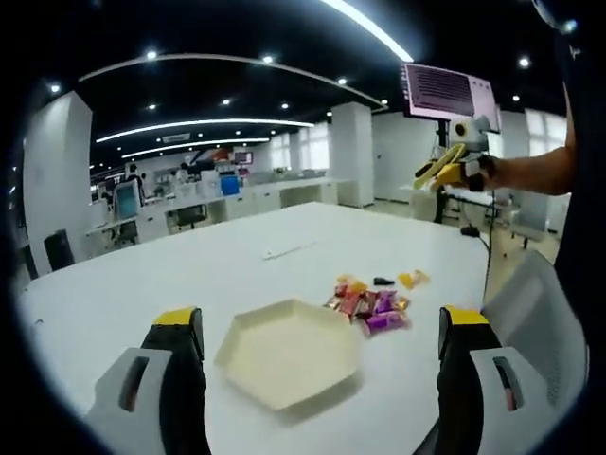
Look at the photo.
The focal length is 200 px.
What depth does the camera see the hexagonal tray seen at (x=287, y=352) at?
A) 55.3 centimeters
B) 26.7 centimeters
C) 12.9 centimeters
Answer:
B
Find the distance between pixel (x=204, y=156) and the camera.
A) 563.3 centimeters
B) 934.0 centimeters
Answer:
A
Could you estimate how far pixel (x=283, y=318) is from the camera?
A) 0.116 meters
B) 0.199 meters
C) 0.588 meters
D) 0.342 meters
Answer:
D
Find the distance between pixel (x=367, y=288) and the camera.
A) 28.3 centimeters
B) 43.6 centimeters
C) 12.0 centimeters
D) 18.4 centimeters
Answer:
B
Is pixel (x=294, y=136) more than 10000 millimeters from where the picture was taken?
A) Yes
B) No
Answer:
B
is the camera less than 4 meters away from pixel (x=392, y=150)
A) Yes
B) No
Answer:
B
